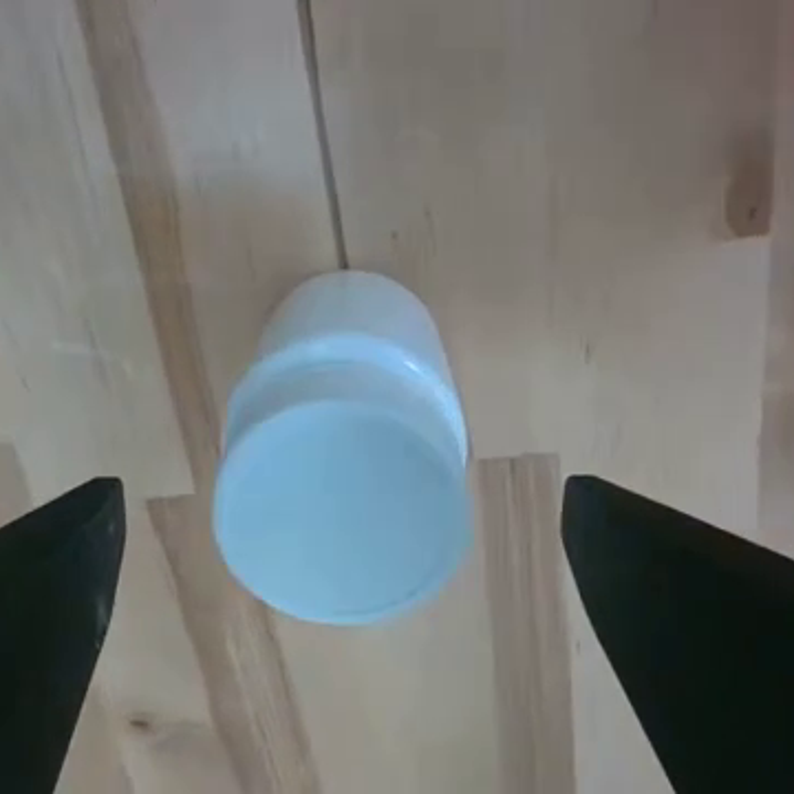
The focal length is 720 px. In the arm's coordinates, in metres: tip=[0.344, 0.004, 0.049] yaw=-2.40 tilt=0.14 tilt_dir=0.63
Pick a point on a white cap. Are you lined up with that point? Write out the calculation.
White cap: at (338, 451)
Going straight down, the gripper lands at: (363, 514)
Offset right in the image ≈ -0.004 m
Offset up in the image ≈ 0.015 m
Image right, in the arm's axes = (cos(yaw), sin(yaw)) = (cos(-2.40), sin(-2.40)) = (-0.737, -0.675)
Image up, in the arm's axes = (-sin(yaw), cos(yaw)) = (0.675, -0.737)
Move = offset right * image right + offset up * image up = -0.004 * (-0.737, -0.675) + 0.015 * (0.675, -0.737) = (0.013, -0.008) m
New position = tip + move = (0.344, 0.004) + (0.013, -0.008) = (0.357, -0.004) m
Distance to move = sqrt(0.013^2 + (-0.008)^2) = 0.015 m
Lined up (within 0.02 m)? 0.015 < 0.02, so yes
